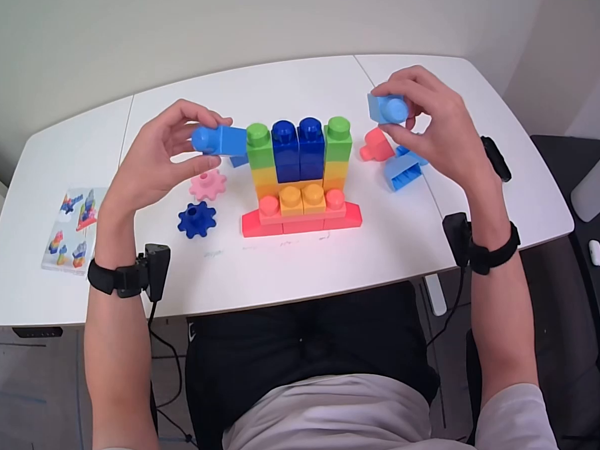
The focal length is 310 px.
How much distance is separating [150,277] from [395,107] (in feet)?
1.135

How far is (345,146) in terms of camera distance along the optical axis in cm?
37.9

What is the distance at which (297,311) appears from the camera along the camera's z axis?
0.584 m

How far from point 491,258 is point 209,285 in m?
0.400

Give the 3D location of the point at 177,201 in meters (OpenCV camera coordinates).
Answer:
(-0.216, -0.043, 0.517)

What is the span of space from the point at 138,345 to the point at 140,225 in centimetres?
25.4

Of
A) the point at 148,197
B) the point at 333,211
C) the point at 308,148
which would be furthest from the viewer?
the point at 333,211

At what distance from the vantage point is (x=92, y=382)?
0.269 m

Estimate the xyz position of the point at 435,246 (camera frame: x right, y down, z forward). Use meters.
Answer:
(0.230, 0.032, 0.484)

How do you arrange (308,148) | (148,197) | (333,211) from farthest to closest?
(333,211) > (308,148) > (148,197)

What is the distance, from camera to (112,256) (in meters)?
0.285

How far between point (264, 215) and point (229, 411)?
32.2 cm

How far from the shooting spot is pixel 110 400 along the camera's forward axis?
0.262 m

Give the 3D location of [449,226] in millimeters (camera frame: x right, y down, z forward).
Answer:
(196, -1, 369)

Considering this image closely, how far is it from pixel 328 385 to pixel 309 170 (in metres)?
0.307

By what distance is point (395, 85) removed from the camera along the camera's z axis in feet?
0.942

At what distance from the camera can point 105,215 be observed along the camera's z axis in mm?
279

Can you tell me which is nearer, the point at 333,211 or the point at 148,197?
the point at 148,197

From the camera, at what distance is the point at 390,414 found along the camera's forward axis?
1.147ft

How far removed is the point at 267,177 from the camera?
16.53 inches

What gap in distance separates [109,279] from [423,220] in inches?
18.80

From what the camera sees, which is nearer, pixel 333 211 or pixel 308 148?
pixel 308 148
